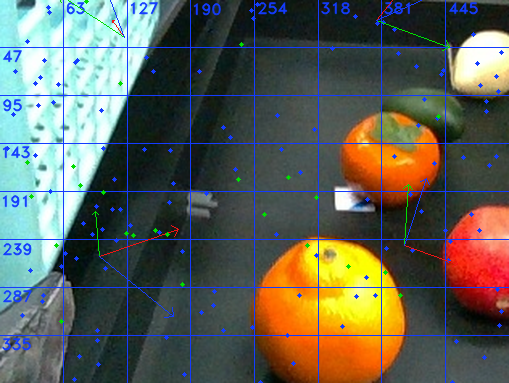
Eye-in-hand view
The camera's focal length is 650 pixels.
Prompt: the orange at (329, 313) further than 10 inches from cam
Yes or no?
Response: yes

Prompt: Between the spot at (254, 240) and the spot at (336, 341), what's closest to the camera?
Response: the spot at (336, 341)

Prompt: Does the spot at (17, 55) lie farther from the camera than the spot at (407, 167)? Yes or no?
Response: no

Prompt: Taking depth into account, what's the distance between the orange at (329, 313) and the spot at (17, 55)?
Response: about 10.2 inches

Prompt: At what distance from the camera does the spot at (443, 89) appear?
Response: about 32.1 inches

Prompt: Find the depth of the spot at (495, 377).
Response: about 17.3 inches

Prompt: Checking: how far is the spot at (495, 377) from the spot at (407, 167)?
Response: about 8.3 inches

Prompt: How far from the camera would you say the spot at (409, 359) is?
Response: about 17.9 inches

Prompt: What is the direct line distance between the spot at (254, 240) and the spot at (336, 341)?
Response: about 7.9 inches

